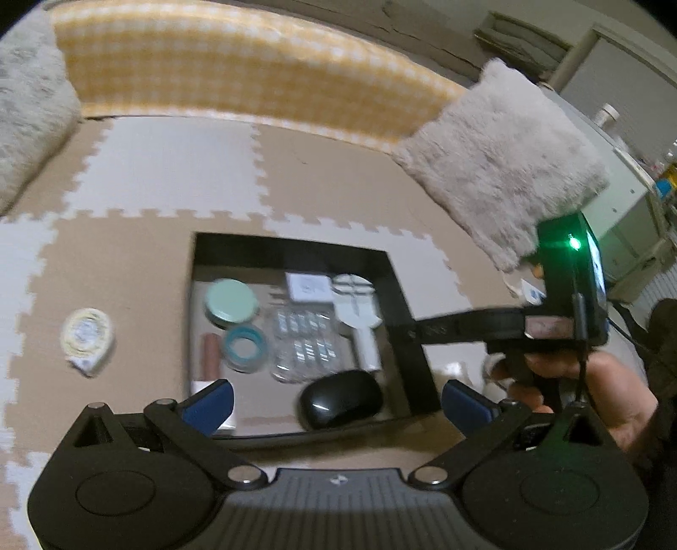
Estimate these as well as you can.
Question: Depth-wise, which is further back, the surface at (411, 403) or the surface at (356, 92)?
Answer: the surface at (356, 92)

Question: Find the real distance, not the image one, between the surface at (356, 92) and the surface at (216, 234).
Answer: 17.6 inches

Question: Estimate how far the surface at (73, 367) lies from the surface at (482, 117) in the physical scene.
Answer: 28.7 inches

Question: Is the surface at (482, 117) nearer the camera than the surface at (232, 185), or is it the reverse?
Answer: the surface at (232, 185)

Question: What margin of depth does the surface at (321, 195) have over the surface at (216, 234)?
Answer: 8.0 inches

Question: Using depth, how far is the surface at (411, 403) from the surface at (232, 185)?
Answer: 14.2 inches

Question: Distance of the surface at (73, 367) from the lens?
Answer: 7.9 inches

